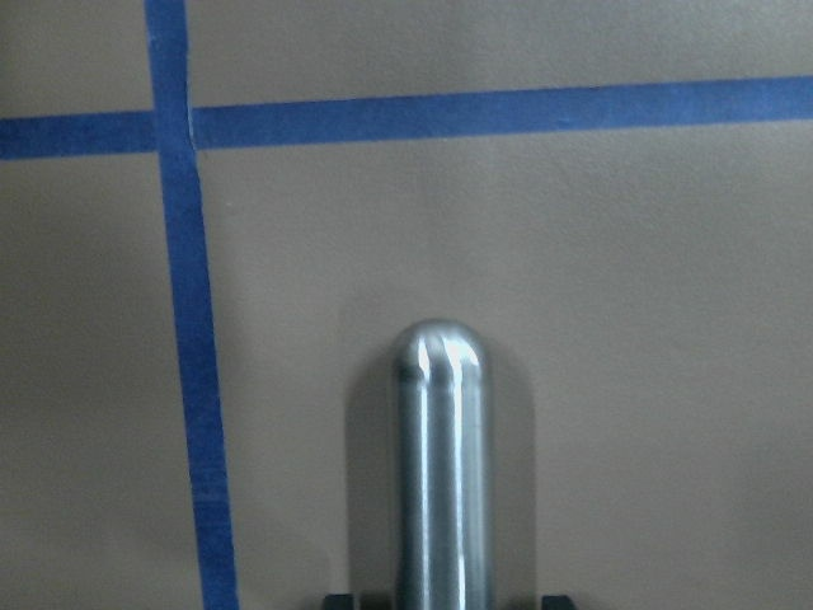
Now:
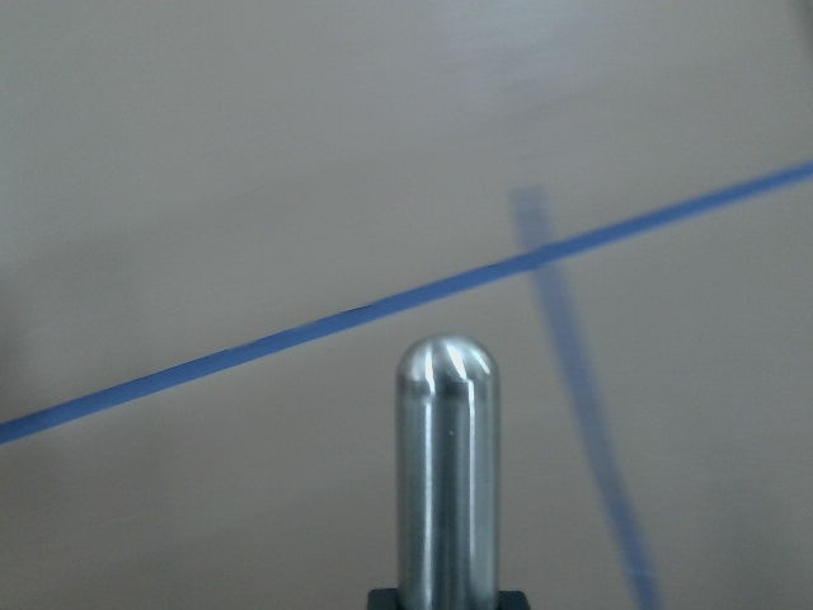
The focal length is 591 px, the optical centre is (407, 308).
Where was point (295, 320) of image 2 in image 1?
out of view
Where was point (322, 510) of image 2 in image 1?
out of view
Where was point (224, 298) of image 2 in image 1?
out of view
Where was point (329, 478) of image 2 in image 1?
out of view
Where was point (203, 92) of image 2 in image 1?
out of view
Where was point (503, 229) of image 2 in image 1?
out of view
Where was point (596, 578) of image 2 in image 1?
out of view
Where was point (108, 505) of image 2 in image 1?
[782, 317]
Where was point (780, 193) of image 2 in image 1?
out of view
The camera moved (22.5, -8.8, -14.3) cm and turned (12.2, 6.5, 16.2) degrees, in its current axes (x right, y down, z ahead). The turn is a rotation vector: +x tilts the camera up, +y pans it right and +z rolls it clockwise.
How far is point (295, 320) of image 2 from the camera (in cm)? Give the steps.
Same point in image 1: out of view, so can't triangulate
Depth: about 31.0 cm
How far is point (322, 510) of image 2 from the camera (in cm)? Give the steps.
Same point in image 1: out of view, so can't triangulate
Depth: about 30.4 cm
